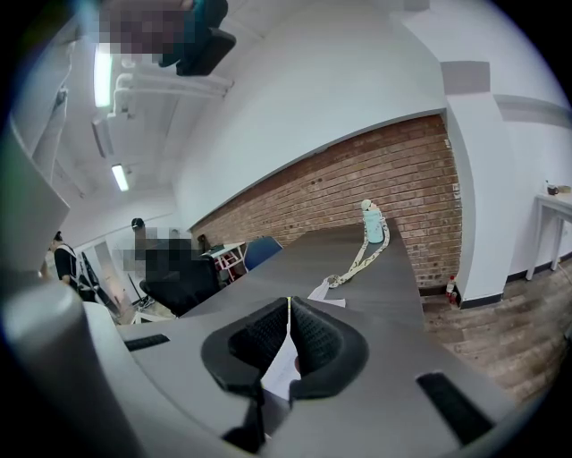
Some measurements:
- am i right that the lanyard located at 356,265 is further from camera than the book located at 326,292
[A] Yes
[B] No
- [A]
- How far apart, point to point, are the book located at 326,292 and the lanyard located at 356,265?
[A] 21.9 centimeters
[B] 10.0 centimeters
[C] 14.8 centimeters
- [A]
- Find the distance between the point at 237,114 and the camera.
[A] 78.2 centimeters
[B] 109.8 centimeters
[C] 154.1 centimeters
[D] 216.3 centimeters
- [C]
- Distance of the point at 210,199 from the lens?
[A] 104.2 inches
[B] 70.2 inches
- [A]
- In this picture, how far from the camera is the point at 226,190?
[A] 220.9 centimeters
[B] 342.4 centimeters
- [A]
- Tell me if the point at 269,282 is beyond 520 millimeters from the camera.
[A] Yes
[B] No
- [A]
